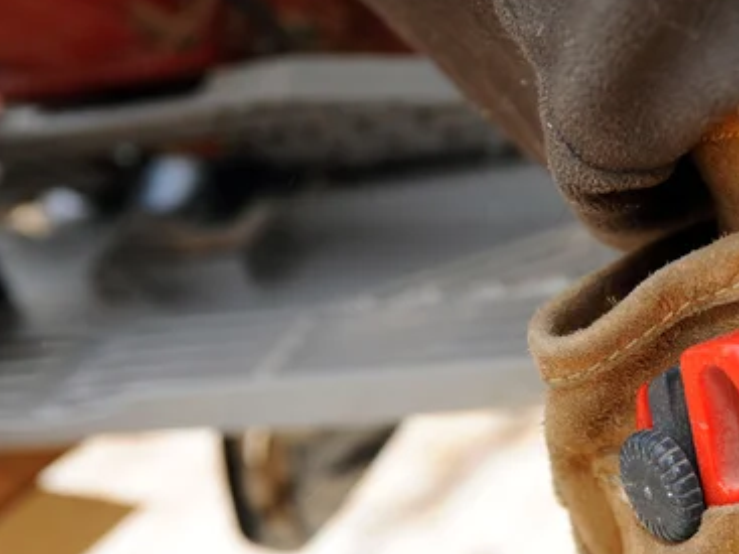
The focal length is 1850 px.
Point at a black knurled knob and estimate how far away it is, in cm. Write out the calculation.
Location: (661, 486)
Opposite edges: (639, 432), (685, 538)
Apparent span = sqrt((685 - 639)^2 + (538 - 432)^2) = 116 px
Real span ≈ 2.5 cm
Distance = focal length * real span / apparent span = 1850 * 2.5 / 116 = 39.9 cm
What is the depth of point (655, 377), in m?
0.41
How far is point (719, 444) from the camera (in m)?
0.39
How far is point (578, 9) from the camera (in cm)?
37.5
